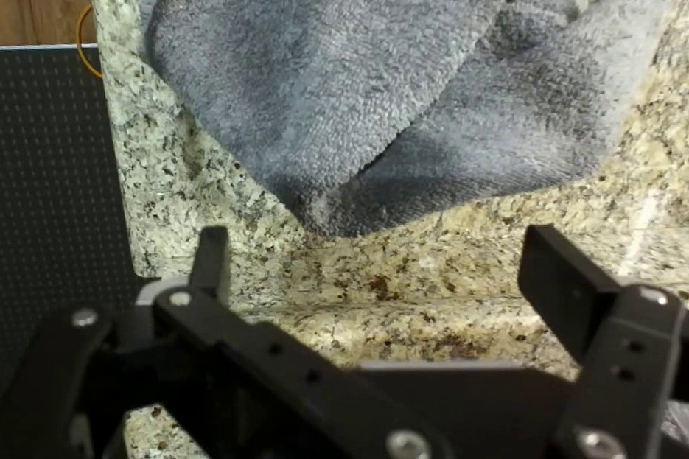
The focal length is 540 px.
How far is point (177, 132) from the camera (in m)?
0.403
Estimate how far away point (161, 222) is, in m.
0.437
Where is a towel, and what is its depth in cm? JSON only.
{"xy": [341, 61], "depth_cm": 23.4}
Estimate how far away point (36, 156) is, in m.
1.301
